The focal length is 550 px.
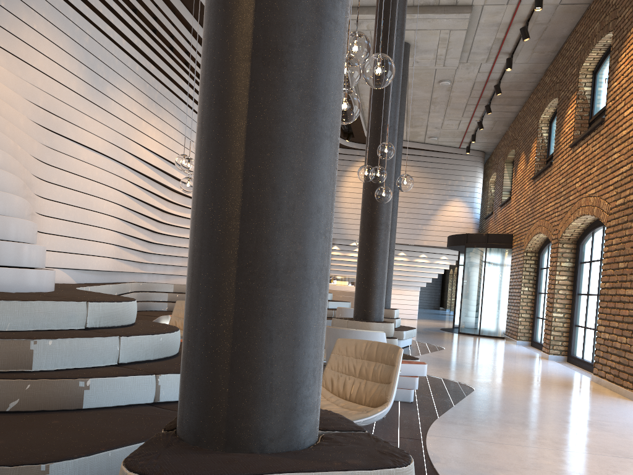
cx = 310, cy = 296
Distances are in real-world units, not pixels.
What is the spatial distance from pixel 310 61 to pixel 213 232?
18.3 inches

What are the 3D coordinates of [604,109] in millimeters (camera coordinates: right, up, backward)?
(4773, 3033, -8828)

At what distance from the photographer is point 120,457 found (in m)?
2.30

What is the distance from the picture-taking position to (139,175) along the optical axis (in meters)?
7.88

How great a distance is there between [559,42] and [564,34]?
13.5 inches

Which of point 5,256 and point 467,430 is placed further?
point 467,430

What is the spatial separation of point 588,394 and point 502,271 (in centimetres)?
815

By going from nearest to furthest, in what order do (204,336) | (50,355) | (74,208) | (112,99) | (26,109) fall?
(204,336) < (50,355) < (26,109) < (74,208) < (112,99)

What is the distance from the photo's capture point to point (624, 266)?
6.98 m

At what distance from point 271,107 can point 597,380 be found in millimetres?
7703

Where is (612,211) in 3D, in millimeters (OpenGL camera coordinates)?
(4172, 1175, -7511)

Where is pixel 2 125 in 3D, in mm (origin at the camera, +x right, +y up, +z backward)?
(-2620, 1456, -4636)

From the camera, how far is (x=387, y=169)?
21.4ft

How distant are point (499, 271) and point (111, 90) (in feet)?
35.6

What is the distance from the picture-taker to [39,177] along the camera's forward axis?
556 centimetres

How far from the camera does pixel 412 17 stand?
32.2 ft

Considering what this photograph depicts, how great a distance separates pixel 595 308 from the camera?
8968mm

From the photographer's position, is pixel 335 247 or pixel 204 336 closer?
pixel 204 336

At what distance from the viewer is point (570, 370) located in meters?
8.80

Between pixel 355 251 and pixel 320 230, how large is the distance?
18.4 meters

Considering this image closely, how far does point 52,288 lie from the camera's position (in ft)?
13.5

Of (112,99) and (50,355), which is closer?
(50,355)

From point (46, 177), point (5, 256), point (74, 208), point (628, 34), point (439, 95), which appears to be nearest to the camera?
point (5, 256)
